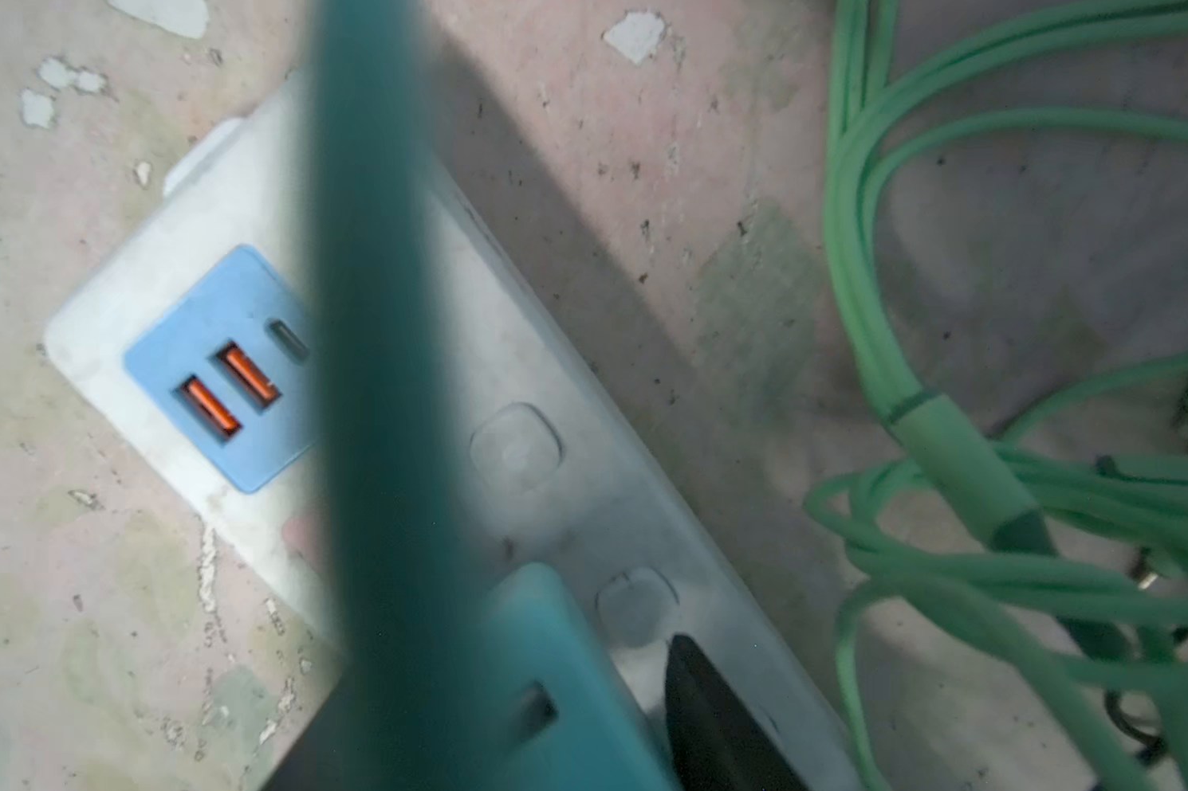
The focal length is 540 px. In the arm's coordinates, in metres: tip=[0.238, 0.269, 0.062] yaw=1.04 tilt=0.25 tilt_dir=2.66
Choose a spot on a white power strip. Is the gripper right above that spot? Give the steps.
White power strip: pixel (574, 498)
Spot straight below the gripper: (517, 519)
Offset right in the picture ≈ 0.012 m
Offset up in the picture ≈ 0.022 m
Picture right, in the arm's axes = (cos(yaw), sin(yaw)) = (cos(1.04), sin(1.04)) = (0.506, 0.862)
Picture up, in the arm's axes = (-sin(yaw), cos(yaw)) = (-0.862, 0.506)
Move = offset right × picture right + offset up × picture up = 0.012 × (0.506, 0.862) + 0.022 × (-0.862, 0.506) = (-0.013, 0.021) m
New position = tip + move = (0.238, 0.269) + (-0.013, 0.021) = (0.225, 0.290) m
Distance to move = √((-0.013)² + 0.021²) = 0.025 m
Lined up (within 0.02 m)? 0.025 ≥ 0.02, so no
